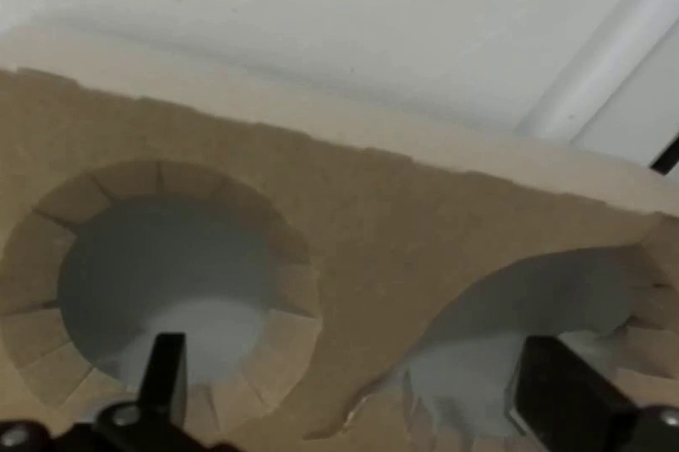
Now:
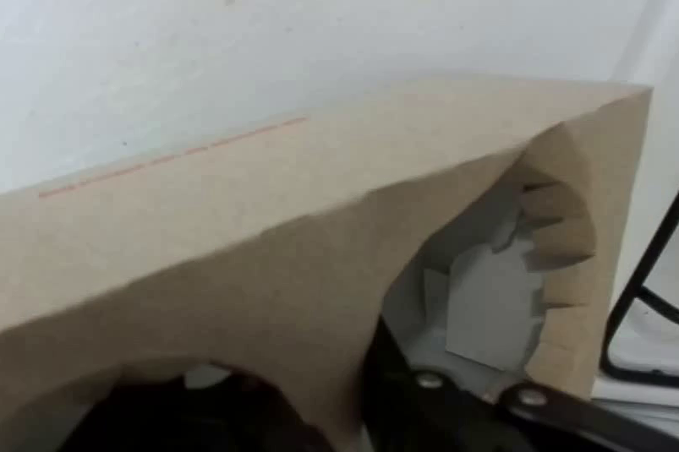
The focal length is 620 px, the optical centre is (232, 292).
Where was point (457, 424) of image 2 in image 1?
on the gripper
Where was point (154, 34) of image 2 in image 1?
out of view
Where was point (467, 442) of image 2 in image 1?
on the gripper
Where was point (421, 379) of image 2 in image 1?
on the gripper
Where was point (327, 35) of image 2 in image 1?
[218, 21]
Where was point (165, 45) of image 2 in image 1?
out of view
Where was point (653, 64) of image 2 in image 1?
hidden
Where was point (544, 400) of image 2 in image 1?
on the gripper
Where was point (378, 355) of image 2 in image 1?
on the gripper
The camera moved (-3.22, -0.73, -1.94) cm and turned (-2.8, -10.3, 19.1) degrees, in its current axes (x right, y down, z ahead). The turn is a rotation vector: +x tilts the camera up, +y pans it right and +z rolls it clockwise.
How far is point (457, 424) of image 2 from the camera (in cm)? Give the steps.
Same point in image 1: it moves with the camera, so can't triangulate
Depth: about 10.6 cm
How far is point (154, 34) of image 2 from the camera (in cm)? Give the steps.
Same point in image 1: out of view, so can't triangulate
Depth: about 20.9 cm
